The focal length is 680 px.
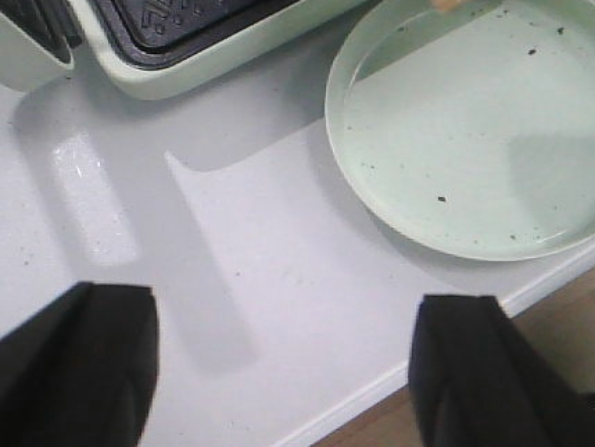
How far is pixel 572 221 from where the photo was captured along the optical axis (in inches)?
14.78

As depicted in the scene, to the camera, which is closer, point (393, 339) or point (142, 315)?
point (142, 315)

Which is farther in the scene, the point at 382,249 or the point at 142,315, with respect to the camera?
the point at 382,249

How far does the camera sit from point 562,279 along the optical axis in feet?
1.225

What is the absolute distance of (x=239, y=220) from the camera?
0.400 m

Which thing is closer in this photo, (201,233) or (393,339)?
(393,339)

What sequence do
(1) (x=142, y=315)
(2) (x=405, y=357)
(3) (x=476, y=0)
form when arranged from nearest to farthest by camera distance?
1. (1) (x=142, y=315)
2. (2) (x=405, y=357)
3. (3) (x=476, y=0)

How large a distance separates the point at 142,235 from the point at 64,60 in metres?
0.115

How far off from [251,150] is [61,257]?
128mm

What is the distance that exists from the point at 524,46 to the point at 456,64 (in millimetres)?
42

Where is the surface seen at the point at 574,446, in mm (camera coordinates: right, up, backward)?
(31, -25, -80)

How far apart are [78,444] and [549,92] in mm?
379

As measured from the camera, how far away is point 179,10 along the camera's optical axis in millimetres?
382

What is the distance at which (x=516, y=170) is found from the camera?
388 millimetres

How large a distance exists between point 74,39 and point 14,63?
64 mm

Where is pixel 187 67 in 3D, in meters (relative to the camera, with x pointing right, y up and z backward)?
(-0.060, 0.086, -0.370)

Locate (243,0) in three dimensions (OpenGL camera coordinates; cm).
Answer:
(-3.1, 12.6, -37.8)

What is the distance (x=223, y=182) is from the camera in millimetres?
408

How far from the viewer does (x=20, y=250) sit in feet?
1.330

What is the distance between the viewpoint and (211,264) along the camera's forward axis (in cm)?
39.3

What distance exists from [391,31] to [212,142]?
13.2 centimetres

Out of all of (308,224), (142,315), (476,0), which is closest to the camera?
(142,315)

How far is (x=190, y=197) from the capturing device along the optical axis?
16.00 inches
